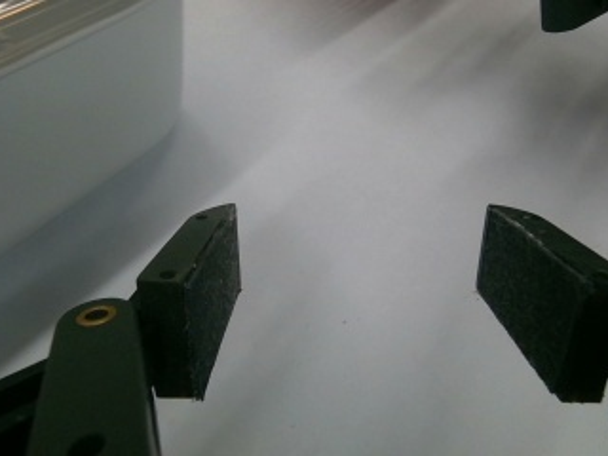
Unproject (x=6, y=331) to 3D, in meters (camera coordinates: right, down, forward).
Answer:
(-0.100, 0.035, 0.141)

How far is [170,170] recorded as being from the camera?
0.590ft

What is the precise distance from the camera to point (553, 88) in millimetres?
263

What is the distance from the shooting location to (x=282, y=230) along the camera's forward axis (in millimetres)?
179

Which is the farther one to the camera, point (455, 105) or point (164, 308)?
point (455, 105)

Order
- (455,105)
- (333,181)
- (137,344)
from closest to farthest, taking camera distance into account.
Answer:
1. (137,344)
2. (333,181)
3. (455,105)

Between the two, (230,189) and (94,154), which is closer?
(94,154)

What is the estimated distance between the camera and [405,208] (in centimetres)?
19.8

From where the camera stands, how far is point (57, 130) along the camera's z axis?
123mm

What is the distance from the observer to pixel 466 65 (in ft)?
0.833

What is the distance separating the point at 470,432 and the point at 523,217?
0.106 meters

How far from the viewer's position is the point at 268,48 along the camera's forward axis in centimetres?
22.4

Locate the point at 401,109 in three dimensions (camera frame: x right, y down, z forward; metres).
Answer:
(0.054, -0.066, 0.226)

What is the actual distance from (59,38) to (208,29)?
133mm

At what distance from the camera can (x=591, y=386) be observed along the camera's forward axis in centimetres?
7.4

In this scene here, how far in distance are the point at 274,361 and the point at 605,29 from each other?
1.152 ft
